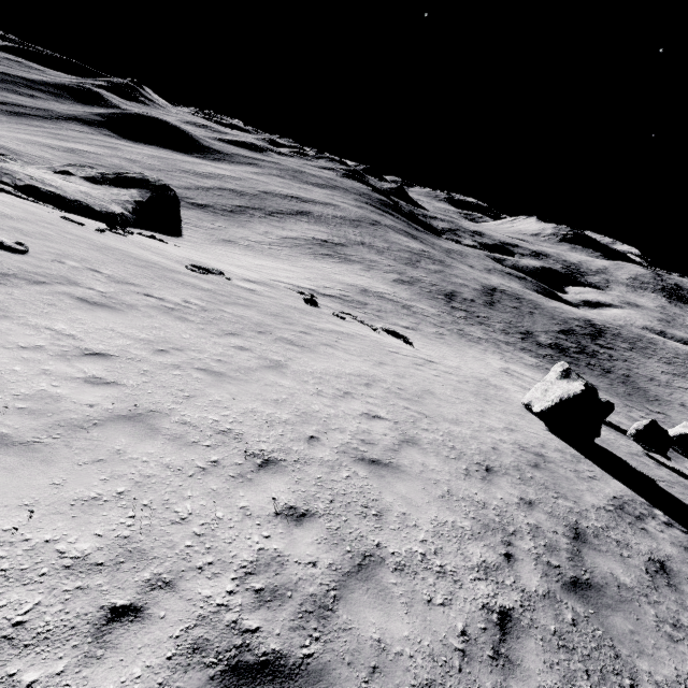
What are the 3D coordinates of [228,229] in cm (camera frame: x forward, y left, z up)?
(5281, 1774, 1758)

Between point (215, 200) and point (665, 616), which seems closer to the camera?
point (665, 616)

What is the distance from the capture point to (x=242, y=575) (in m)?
3.94

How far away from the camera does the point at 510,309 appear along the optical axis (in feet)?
180

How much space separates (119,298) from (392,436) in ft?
28.3

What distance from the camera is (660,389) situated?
44469mm

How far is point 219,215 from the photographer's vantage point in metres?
58.9

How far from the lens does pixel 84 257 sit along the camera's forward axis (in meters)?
12.3

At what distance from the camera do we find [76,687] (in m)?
2.48

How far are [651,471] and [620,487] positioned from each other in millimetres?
4622

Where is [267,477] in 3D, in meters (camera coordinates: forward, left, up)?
(5.48, 1.22, -2.13)

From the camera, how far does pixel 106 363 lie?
6.60 metres

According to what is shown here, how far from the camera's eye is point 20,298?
780cm

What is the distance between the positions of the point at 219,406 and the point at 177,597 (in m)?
3.68

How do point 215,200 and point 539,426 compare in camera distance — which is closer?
point 539,426

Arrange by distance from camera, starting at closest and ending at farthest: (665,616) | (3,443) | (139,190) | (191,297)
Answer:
(3,443)
(665,616)
(191,297)
(139,190)

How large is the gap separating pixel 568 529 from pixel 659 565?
2.29 meters

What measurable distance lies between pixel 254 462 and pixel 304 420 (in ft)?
6.62

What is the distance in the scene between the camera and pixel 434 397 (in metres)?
12.1

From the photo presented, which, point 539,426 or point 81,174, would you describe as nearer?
point 539,426

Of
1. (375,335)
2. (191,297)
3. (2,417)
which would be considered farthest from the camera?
(375,335)

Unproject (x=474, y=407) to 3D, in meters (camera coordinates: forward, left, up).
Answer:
(12.57, -4.77, -2.34)

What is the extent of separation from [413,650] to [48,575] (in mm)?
3838
